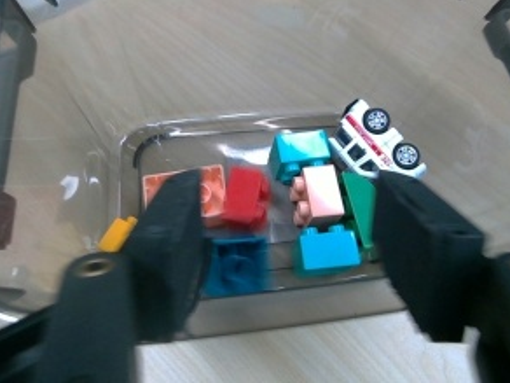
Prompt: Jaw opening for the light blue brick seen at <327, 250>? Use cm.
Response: 2.1

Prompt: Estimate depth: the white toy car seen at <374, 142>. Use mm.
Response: 231

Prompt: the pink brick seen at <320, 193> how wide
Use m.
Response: 0.030

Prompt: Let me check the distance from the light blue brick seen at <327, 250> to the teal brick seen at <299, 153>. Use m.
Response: 0.062

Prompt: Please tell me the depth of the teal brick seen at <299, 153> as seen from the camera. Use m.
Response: 0.233

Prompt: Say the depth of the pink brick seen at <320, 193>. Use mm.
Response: 222

